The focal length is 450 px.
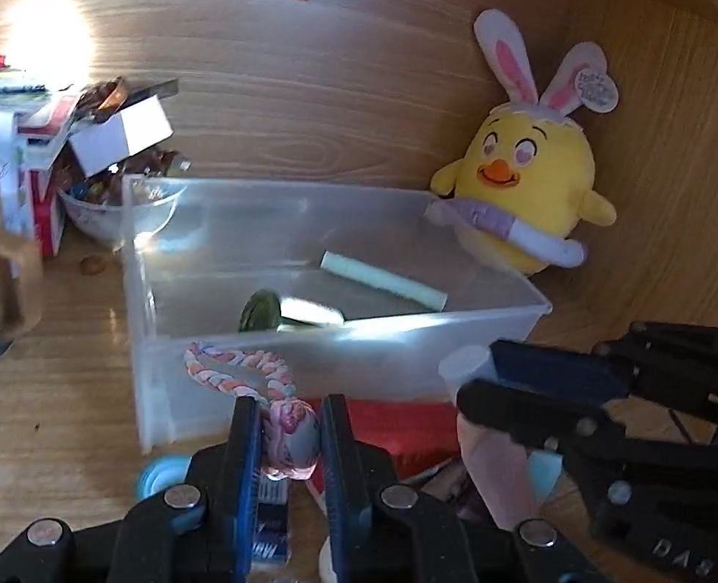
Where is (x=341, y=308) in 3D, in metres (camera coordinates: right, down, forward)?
(-0.013, 0.013, 0.342)

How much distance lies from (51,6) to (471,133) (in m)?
0.454

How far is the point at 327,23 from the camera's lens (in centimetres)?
36.0

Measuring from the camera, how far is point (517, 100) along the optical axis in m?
0.448

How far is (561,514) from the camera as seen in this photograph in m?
0.239

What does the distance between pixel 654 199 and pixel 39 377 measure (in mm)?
541

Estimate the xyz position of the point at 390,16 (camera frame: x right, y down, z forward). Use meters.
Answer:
(0.039, -0.263, 0.377)

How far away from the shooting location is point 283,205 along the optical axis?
330mm

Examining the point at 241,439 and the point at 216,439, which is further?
the point at 216,439

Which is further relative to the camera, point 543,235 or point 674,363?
point 543,235

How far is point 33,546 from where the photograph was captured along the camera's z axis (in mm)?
54

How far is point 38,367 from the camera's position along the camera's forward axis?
0.699ft

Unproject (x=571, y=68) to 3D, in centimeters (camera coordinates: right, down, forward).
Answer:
(24.3, -24.2, 41.6)

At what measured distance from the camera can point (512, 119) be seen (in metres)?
0.411

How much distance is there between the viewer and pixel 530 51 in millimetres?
454

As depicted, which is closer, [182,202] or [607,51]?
[182,202]

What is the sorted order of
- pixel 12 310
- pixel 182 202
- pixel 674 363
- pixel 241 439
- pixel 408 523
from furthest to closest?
pixel 182 202 > pixel 12 310 > pixel 674 363 > pixel 241 439 > pixel 408 523

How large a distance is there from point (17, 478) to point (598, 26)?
0.646m

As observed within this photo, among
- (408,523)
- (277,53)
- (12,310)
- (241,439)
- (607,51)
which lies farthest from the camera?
(607,51)

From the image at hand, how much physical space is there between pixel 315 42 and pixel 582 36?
0.322 m

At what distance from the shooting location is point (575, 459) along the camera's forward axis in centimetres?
11.9

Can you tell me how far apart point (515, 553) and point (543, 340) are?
0.356m

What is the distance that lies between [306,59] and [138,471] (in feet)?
1.180
